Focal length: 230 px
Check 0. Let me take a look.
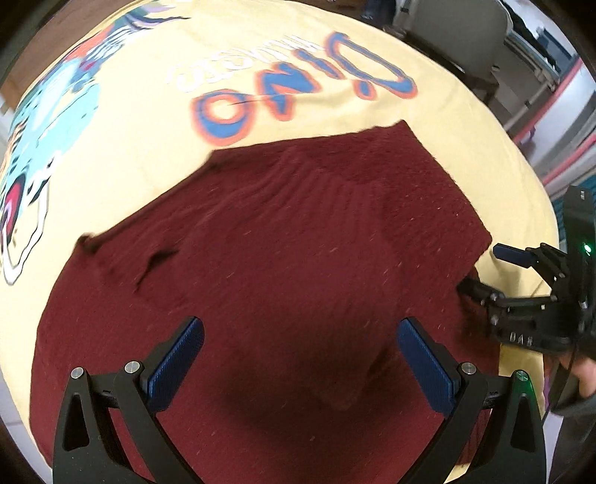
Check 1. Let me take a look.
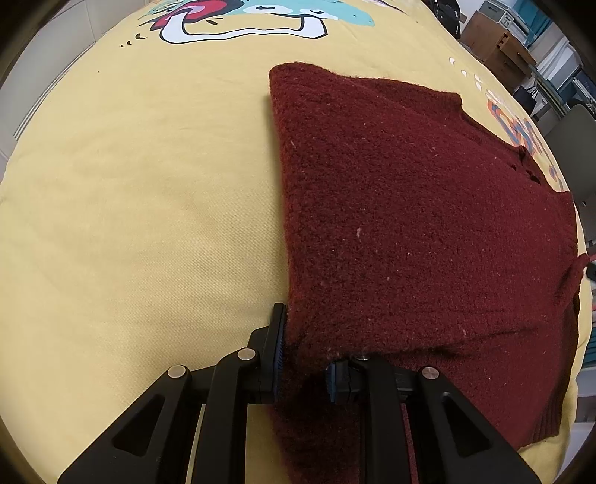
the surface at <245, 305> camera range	11 centimetres
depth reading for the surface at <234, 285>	11 centimetres
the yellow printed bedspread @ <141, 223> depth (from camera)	11 centimetres
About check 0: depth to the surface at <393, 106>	27 centimetres
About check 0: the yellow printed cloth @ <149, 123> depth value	24 centimetres
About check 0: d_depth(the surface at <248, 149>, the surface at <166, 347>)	14 centimetres
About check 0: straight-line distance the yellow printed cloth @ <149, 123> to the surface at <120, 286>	23 centimetres
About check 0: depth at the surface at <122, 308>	17 centimetres
